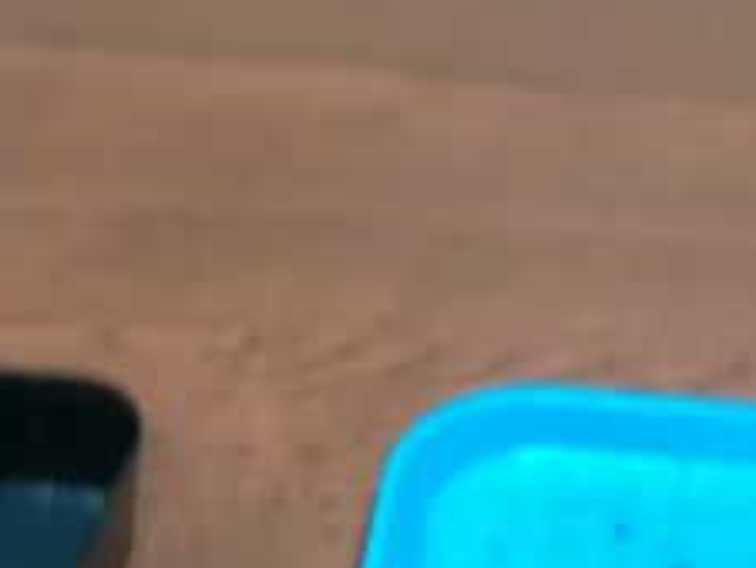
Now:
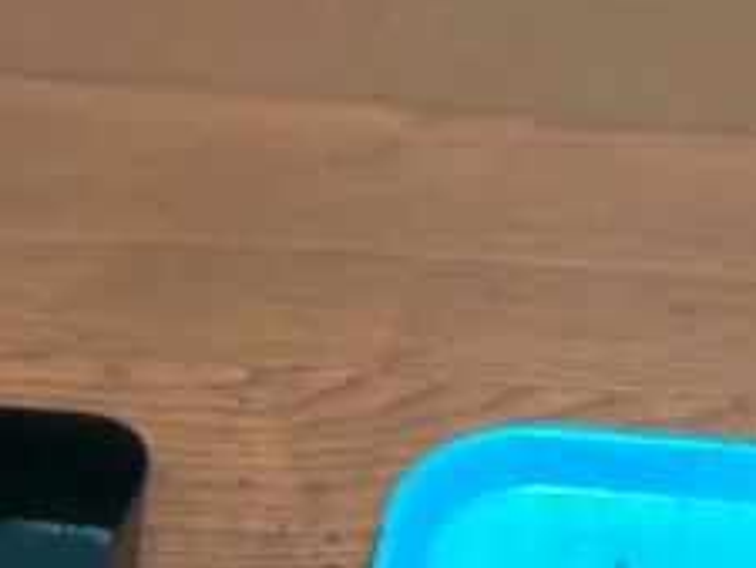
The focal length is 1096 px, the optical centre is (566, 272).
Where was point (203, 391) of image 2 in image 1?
[198, 356]
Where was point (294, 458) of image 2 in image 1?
[289, 422]
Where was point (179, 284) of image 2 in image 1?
[173, 248]
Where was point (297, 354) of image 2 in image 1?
[293, 319]
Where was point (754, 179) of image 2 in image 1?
[754, 144]
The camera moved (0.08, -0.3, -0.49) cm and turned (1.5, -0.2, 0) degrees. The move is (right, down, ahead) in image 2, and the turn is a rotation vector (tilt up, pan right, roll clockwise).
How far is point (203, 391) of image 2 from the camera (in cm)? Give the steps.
Same point in image 1: (198, 356)
Lens distortion: small
Without the rotation = (198, 356) rotated by (-1.5, 0.2, 0) degrees = (201, 385)
Shift in y = 385 − 391 = -6 px, too small to triangulate
Estimated depth ≈ 38.0 cm
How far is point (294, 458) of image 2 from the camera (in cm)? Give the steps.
Same point in image 1: (289, 422)
Lens distortion: small
Without the rotation = (289, 422) rotated by (-1.5, 0.2, 0) degrees = (292, 451)
Shift in y = 451 − 458 = -7 px, too small to triangulate
Estimated depth ≈ 35.6 cm
